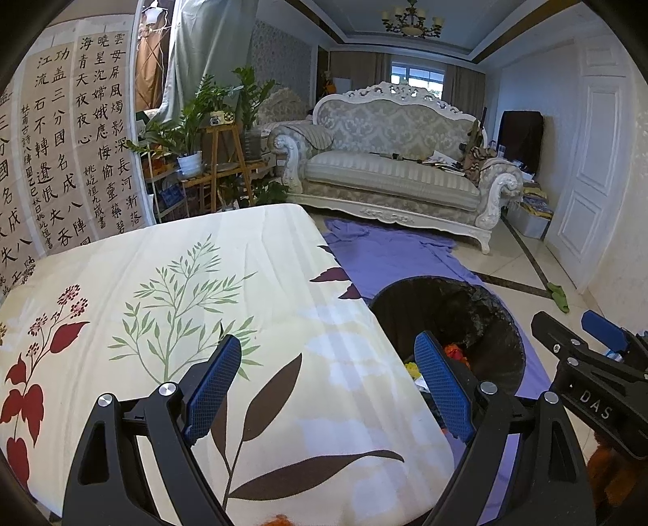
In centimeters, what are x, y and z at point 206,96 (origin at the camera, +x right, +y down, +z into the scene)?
(-68.8, -100.3, 102.9)

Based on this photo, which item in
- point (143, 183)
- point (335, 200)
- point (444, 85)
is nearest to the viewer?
point (143, 183)

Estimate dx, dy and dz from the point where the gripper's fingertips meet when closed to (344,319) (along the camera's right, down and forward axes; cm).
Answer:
(1.8, 1.4, 12.2)

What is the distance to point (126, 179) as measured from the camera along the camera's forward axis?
0.850 m

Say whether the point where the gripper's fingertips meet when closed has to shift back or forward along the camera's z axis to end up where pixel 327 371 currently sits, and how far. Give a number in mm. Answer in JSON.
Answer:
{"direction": "forward", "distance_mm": 75}

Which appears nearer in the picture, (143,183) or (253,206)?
(143,183)

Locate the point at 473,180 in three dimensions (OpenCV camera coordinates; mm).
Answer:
(1059, -664, 1489)

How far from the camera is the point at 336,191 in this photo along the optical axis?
1.743 meters

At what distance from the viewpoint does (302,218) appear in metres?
0.443

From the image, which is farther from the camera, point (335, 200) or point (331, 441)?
point (335, 200)

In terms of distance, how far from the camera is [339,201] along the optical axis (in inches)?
69.73

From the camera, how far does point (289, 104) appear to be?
3254 millimetres

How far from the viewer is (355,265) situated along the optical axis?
1408mm

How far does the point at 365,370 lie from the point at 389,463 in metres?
0.087

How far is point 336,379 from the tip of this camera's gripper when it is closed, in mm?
89

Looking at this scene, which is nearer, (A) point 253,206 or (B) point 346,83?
(A) point 253,206

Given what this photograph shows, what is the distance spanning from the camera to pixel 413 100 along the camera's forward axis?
183.7cm

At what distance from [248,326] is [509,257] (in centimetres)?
209.1

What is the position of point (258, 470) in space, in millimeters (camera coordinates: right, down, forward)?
(-49, 142, 130)

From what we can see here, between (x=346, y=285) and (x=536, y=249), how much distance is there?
2.540 m

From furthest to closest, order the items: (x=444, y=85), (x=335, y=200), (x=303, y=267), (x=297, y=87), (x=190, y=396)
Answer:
1. (x=444, y=85)
2. (x=297, y=87)
3. (x=335, y=200)
4. (x=303, y=267)
5. (x=190, y=396)

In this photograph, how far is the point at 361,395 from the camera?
18.7 centimetres

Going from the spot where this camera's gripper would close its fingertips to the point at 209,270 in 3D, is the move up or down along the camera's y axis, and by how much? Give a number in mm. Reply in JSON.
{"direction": "up", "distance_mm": 37}

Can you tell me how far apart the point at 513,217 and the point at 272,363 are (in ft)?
9.820

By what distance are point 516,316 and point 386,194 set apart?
117.0 centimetres

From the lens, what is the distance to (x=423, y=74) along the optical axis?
406.9 cm

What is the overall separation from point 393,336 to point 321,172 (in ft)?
4.922
